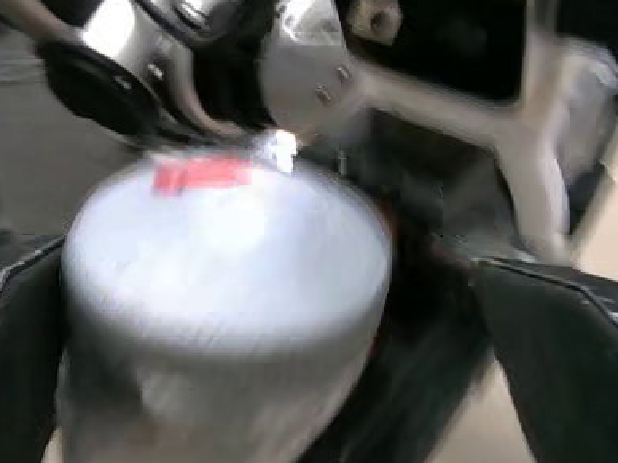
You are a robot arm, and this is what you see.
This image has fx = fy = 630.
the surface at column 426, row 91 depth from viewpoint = 13.0 cm
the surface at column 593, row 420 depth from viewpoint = 7.8 cm
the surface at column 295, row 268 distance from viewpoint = 8.7 cm
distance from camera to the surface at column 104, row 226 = 8.8 cm
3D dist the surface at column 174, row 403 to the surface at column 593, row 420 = 5.0 cm
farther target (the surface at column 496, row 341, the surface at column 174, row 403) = the surface at column 496, row 341
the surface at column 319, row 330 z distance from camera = 8.1 cm
